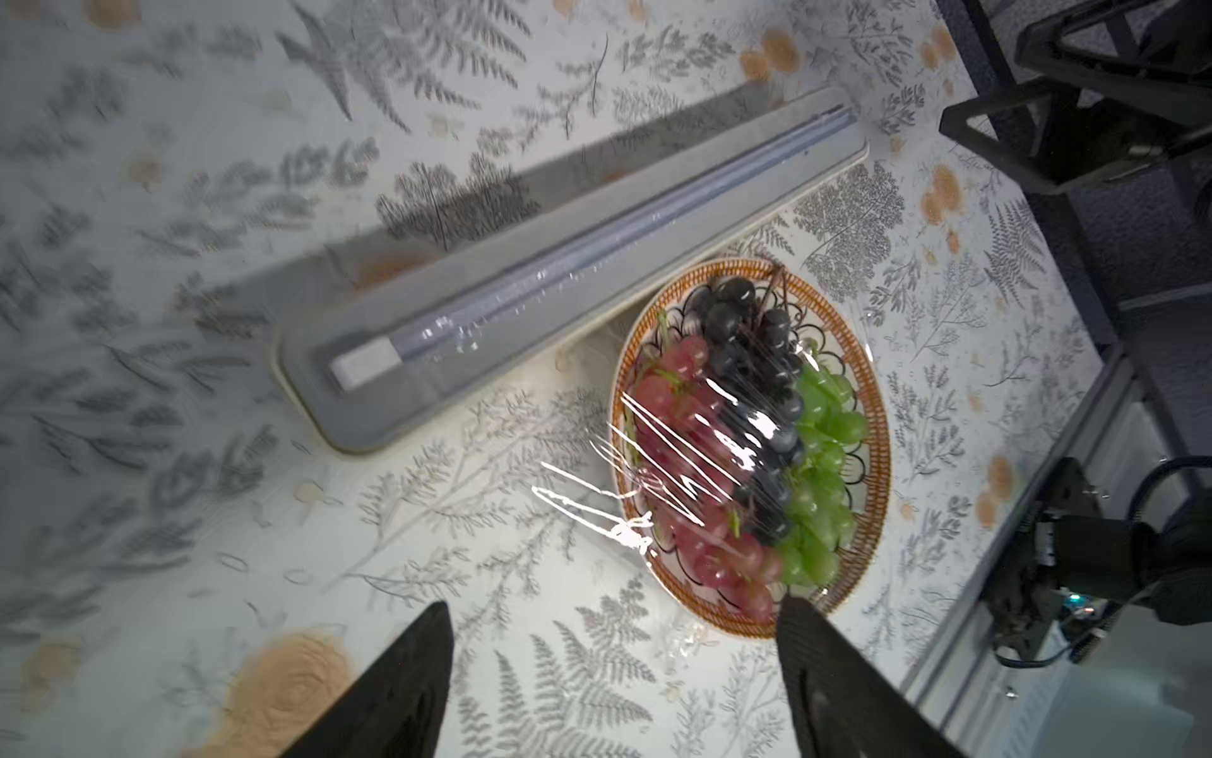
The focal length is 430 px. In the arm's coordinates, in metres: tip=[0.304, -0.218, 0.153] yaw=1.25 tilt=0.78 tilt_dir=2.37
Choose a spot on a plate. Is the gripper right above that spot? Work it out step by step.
Plate: at (843, 356)
Where the gripper would land: (506, 538)
Error right in the image ≈ 0.215 m
Error up in the image ≈ 0.103 m
Image right, in the arm's axes = (cos(yaw), sin(yaw)) = (cos(1.25), sin(1.25)) = (0.315, 0.949)
Image up, in the arm's axes = (-sin(yaw), cos(yaw)) = (-0.949, 0.315)
Move = error right × image right + error up × image up = 0.215 × (0.315, 0.949) + 0.103 × (-0.949, 0.315) = (-0.030, 0.236) m
New position = tip + move = (0.304, -0.218) + (-0.030, 0.236) = (0.274, 0.018) m
Length of the move = √((-0.030)² + 0.236²) = 0.238 m
Lined up (within 0.02 m)? 0.238 ≥ 0.02, so no
